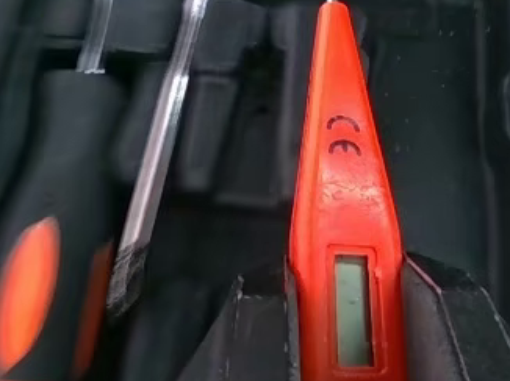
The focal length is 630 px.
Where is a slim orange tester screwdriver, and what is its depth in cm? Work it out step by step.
Pixel: (341, 225)
Edge pixels: (292, 271), (401, 267)
Apparent size = √((401 − 292)² + (271 − 267)²) = 109 px
Actual size ≈ 1.6 cm
Distance from the camera = focal length × actual size / apparent size = 630 × 1.6 / 109 = 9.2 cm
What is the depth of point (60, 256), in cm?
13.1
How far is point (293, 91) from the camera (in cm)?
14.3
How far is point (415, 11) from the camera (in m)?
0.166
